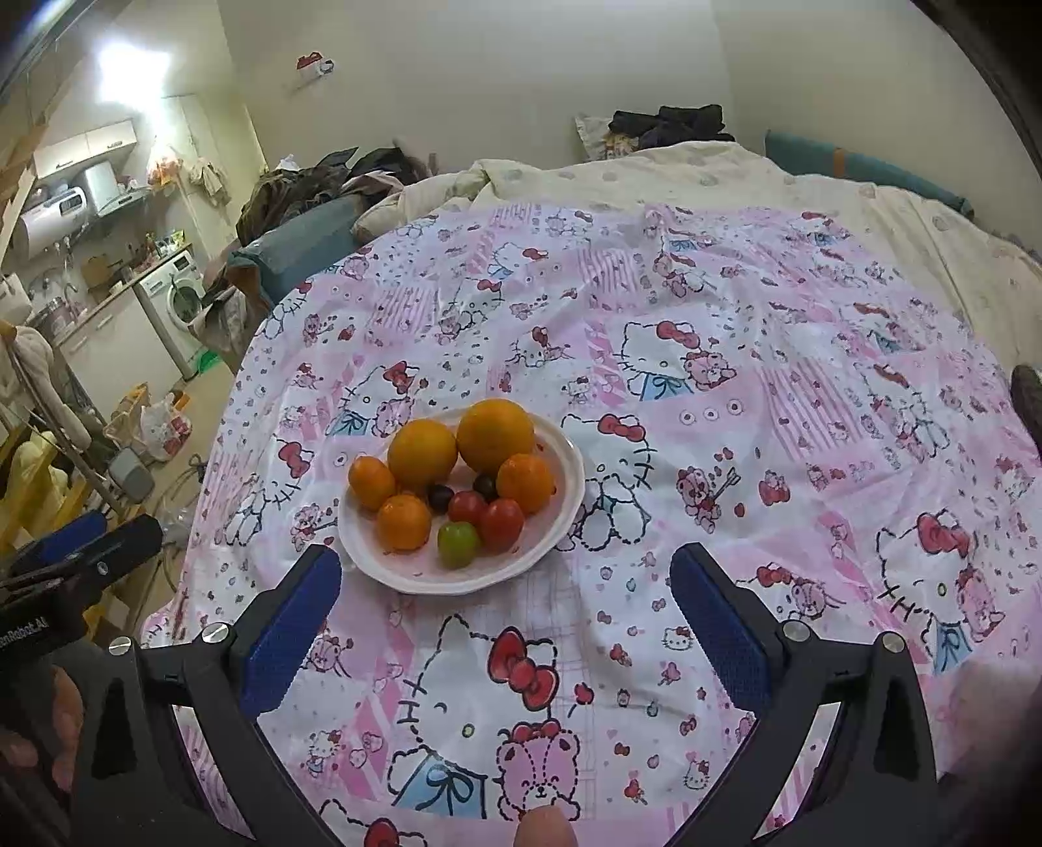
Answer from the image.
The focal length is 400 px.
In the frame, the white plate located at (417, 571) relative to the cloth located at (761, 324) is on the left.
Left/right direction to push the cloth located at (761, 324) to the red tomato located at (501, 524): left.
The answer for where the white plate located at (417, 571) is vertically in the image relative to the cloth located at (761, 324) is down.
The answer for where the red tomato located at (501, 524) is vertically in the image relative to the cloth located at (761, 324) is down.
